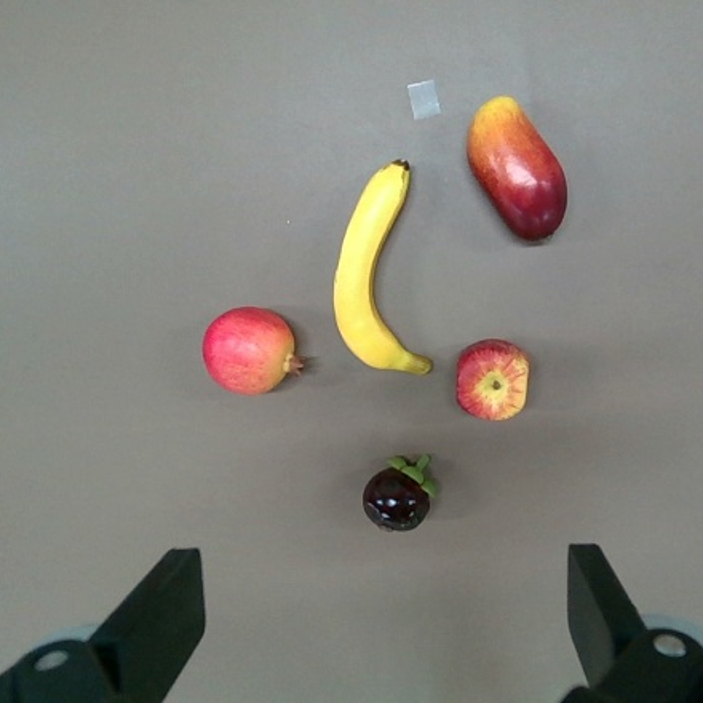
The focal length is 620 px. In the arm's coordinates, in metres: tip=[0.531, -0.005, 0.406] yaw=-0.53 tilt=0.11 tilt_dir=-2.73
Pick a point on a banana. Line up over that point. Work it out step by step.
Banana: at (365, 331)
Spot straight below the gripper: (446, 315)
Error right in the picture ≈ -0.069 m
Error up in the picture ≈ -0.008 m
Picture right, in the arm's axes = (cos(yaw), sin(yaw)) = (cos(-0.53), sin(-0.53)) = (0.863, -0.506)
Picture up, in the arm's axes = (-sin(yaw), cos(yaw)) = (0.506, 0.863)
Move = error right × picture right + error up × picture up = -0.069 × (0.863, -0.506) + (-0.008) × (0.506, 0.863) = (-0.064, 0.028) m
Goal = tip + move = (0.531, -0.005) + (-0.064, 0.028) = (0.467, 0.023) m
Length of the move = √((-0.064)² + 0.028²) = 0.070 m
Lined up already (within 0.02 m)? 0.070 ≥ 0.02, so no
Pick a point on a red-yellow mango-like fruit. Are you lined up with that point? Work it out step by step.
Red-yellow mango-like fruit: at (513, 163)
Spot straight below the gripper: (446, 315)
Error right in the picture ≈ 0.058 m
Error up in the picture ≈ 0.129 m
Picture right, in the arm's axes = (cos(yaw), sin(yaw)) = (cos(-0.53), sin(-0.53)) = (0.863, -0.506)
Picture up, in the arm's axes = (-sin(yaw), cos(yaw)) = (0.506, 0.863)
Move = error right × picture right + error up × picture up = 0.058 × (0.863, -0.506) + 0.129 × (0.506, 0.863) = (0.115, 0.082) m
Goal = tip + move = (0.531, -0.005) + (0.115, 0.082) = (0.646, 0.077) m
Length of the move = √(0.115² + 0.082²) = 0.141 m
Lined up (within 0.02 m)? 0.141 ≥ 0.02, so no
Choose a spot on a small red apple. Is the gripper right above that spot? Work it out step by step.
Small red apple: at (492, 371)
Spot straight below the gripper: (446, 315)
Error right in the picture ≈ 0.041 m
Error up in the picture ≈ -0.038 m
Picture right, in the arm's axes = (cos(yaw), sin(yaw)) = (cos(-0.53), sin(-0.53)) = (0.863, -0.506)
Picture up, in the arm's axes = (-sin(yaw), cos(yaw)) = (0.506, 0.863)
Move = error right × picture right + error up × picture up = 0.041 × (0.863, -0.506) + (-0.038) × (0.506, 0.863) = (0.016, -0.054) m
Goal = tip + move = (0.531, -0.005) + (0.016, -0.054) = (0.547, -0.059) m
Length of the move = √(0.016² + (-0.054)²) = 0.056 m
Lined up (within 0.02 m)? 0.056 ≥ 0.02, so no
